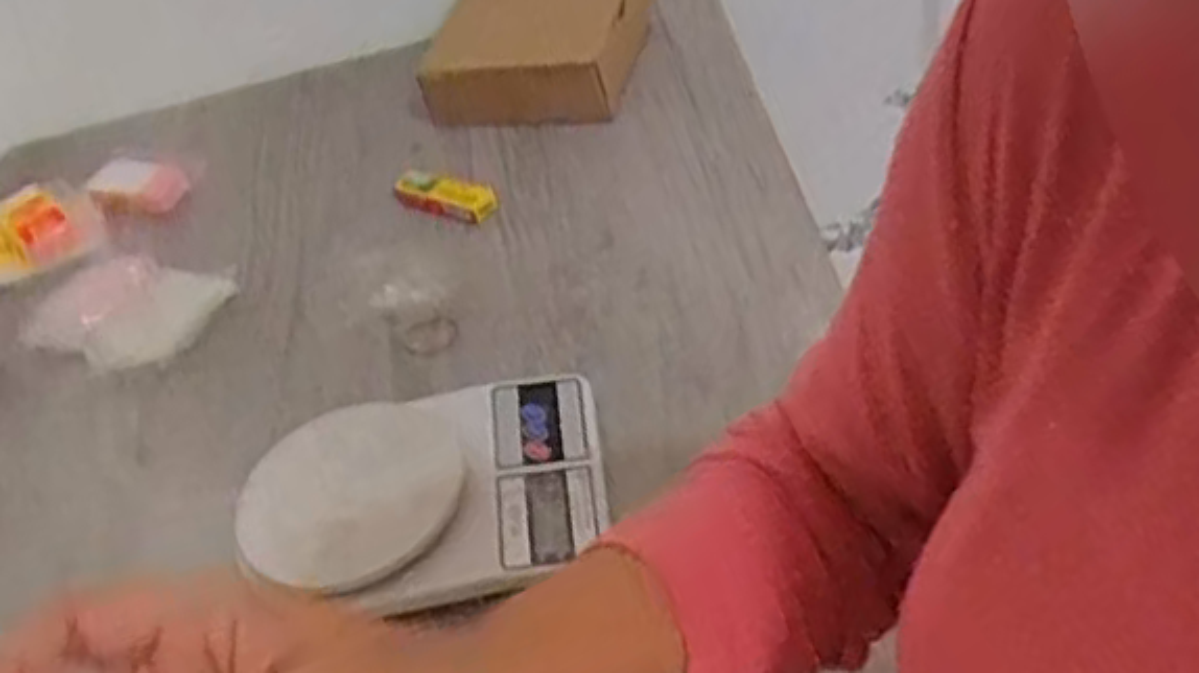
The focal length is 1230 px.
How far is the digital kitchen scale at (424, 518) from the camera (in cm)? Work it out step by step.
Endpoints: (235, 533), (604, 473)
Actual size: about 22.2 cm
Apparent size = sqrt((604 - 235)^2 + (533 - 473)^2) = 374 px
Distance from the camera = focal length * actual size / apparent size = 1230 * 22.2 / 374 = 73.0 cm
